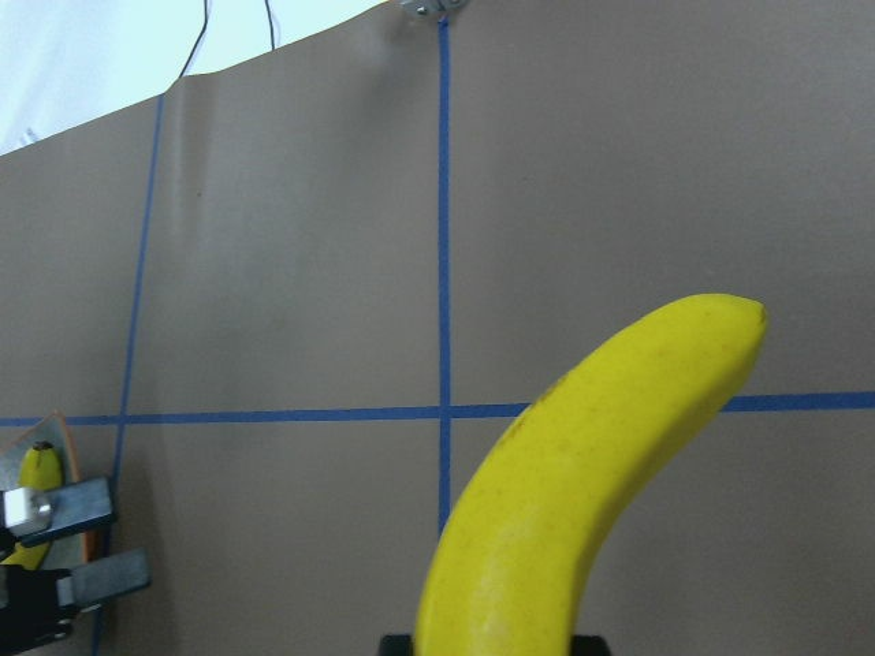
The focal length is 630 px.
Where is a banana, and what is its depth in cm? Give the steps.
Position in the image: (533, 518)
Edge pixels: (509, 428), (626, 504)
Size in the image = √((626 - 509)² + (504 - 428)²) = 140 px
True size ≈ 2.9 cm
Distance = focal length · true size / size in the image = 630 · 2.9 / 140 = 13.1 cm
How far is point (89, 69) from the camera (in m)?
1.085
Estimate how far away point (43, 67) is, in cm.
116.8
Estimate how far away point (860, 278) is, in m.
0.384
